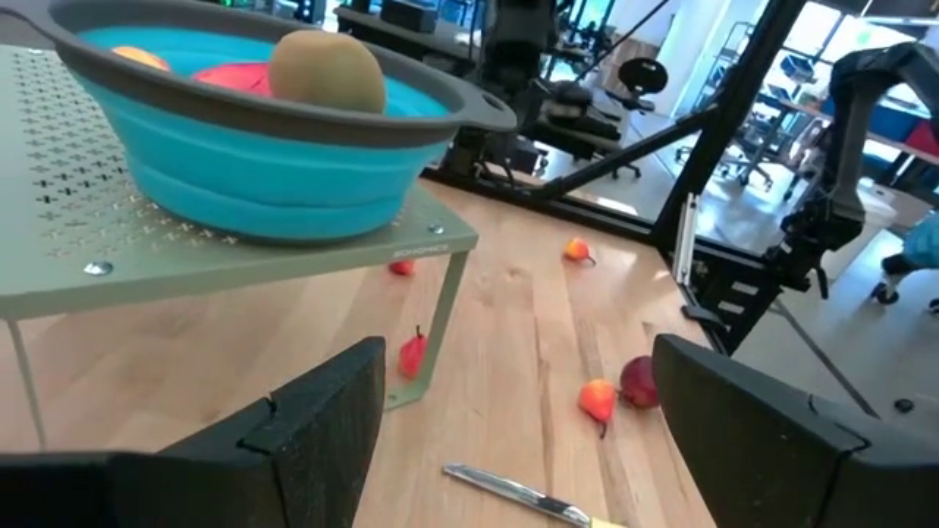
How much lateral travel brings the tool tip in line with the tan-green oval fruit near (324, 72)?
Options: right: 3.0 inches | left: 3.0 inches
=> left: 3.0 inches
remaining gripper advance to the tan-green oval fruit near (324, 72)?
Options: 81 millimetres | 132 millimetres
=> 132 millimetres
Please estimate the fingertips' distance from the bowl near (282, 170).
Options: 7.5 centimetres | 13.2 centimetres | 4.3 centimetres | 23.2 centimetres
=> 13.2 centimetres
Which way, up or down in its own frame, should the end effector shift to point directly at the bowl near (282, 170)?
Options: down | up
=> up
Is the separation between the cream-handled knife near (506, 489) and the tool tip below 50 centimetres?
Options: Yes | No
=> Yes
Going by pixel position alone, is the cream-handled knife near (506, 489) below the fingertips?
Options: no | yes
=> yes
